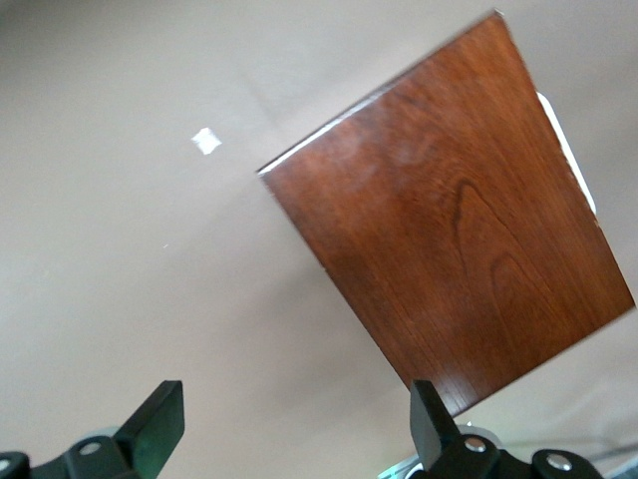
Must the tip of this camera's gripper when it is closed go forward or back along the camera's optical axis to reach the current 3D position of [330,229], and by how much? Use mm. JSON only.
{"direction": "forward", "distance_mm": 205}

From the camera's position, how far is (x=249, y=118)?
539mm

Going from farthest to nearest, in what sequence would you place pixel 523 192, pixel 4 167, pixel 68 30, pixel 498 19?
pixel 4 167 → pixel 68 30 → pixel 523 192 → pixel 498 19

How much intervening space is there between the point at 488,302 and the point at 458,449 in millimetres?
324

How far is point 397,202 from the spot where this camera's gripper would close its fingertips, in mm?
241

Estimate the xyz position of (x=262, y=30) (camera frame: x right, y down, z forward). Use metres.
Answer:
(-0.080, -0.285, 0.513)

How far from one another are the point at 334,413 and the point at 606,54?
68.9 cm

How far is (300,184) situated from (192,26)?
31.4 centimetres

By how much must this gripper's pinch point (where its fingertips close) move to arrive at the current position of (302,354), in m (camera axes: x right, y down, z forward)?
(-0.021, 0.118, 0.464)

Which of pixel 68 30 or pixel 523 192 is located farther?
pixel 68 30

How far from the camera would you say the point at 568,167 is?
0.370m

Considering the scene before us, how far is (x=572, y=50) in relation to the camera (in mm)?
544

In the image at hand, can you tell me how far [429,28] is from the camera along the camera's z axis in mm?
525

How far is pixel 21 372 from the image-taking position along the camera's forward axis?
1.984 feet

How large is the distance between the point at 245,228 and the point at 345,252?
0.243 metres

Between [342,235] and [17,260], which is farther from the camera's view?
[17,260]

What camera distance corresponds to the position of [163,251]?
1.884 feet

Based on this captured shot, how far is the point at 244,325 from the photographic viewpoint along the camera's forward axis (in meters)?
0.610

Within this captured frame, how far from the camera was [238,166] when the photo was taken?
0.553 m

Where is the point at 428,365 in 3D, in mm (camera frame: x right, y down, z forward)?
(113, 130, 411)

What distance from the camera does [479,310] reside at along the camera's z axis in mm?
400

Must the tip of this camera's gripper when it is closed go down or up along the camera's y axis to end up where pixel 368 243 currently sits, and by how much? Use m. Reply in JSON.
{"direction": "up", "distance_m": 0.062}

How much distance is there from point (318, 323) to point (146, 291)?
27.0cm

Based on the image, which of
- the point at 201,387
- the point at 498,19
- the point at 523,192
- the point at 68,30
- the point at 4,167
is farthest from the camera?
the point at 201,387

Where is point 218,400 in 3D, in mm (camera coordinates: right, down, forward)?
(-171, 260, 638)

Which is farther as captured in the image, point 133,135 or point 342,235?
point 133,135

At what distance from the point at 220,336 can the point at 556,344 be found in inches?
18.15
